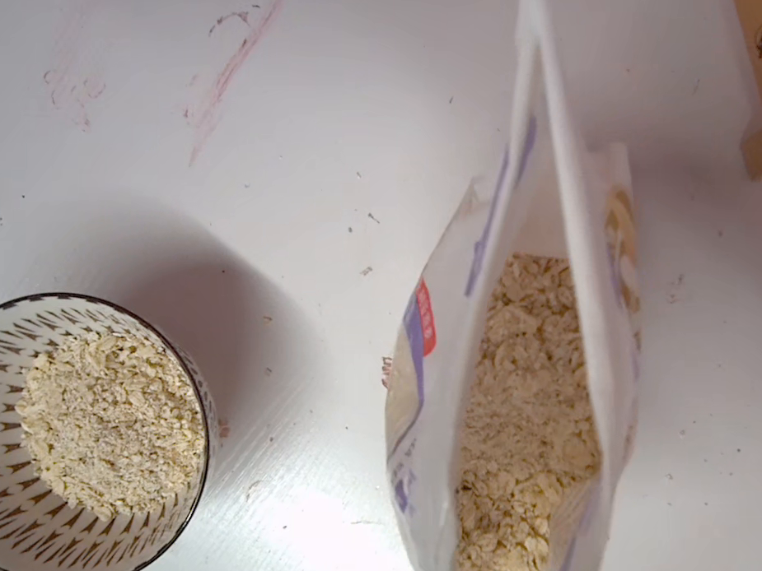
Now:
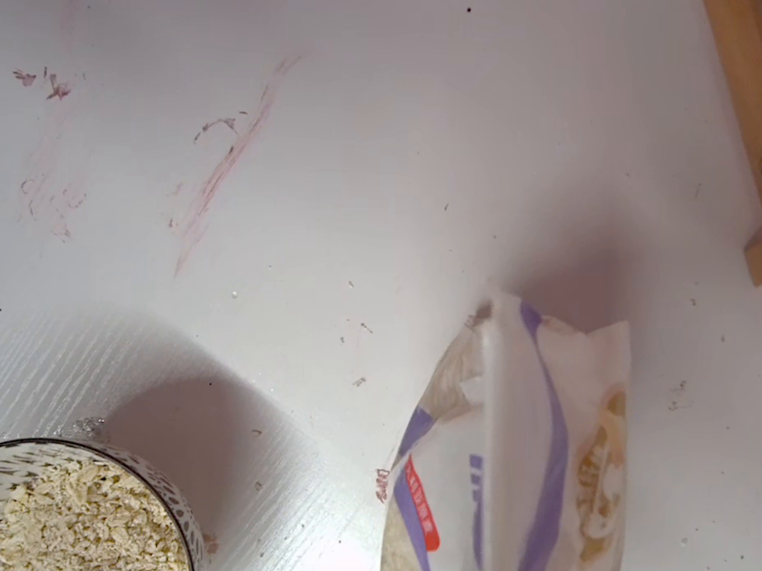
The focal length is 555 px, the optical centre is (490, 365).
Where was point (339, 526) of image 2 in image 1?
[346, 413]
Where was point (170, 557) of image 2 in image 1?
[183, 424]
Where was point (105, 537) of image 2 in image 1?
[123, 400]
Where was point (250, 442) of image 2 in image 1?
[261, 328]
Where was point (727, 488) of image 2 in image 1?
[724, 381]
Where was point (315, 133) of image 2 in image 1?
[325, 26]
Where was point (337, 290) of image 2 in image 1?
[345, 180]
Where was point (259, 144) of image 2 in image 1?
[272, 36]
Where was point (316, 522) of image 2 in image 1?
[324, 408]
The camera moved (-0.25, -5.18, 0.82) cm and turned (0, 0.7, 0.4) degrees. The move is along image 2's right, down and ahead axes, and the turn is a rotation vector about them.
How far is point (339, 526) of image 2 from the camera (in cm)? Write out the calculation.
In image 1: (346, 413)
Lens distortion: small, but non-square pixels can throw off triangulation
Depth: about 27.6 cm
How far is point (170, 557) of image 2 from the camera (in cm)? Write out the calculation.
In image 1: (183, 424)
Lens distortion: small, but non-square pixels can throw off triangulation
Depth: about 24.1 cm
